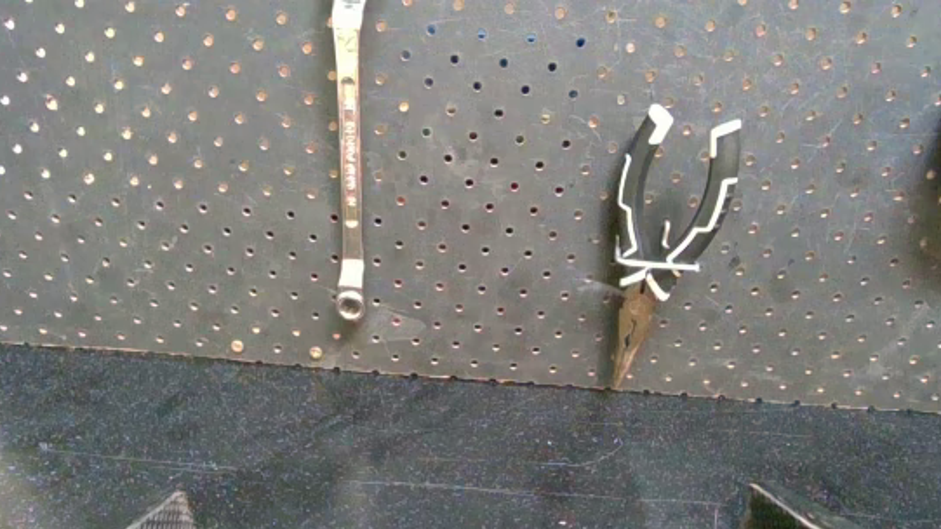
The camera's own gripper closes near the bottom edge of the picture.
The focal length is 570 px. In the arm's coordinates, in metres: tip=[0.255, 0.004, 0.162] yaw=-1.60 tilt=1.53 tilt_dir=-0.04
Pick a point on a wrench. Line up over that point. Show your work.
Wrench: at (347, 159)
Spot straight below the gripper: below the image
Gap right in the image ≈ -0.073 m
Gap up in the image ≈ 0.240 m
Image right, in the arm's axes = (cos(yaw), sin(yaw)) = (cos(-1.60), sin(-1.60)) = (-0.029, -1.000)
Image up, in the arm's axes = (-sin(yaw), cos(yaw)) = (1.000, -0.029)
Move = gap right × image right + gap up × image up = -0.073 × (-0.029, -1.000) + 0.240 × (1.000, -0.029) = (0.242, 0.066) m
Goal = tip + move = (0.255, 0.004) + (0.242, 0.066) = (0.497, 0.070) m
Length of the move = √(0.242² + 0.066²) = 0.251 m
Lined up before the move (within 0.02 m)? 0.251 ≥ 0.02, so no
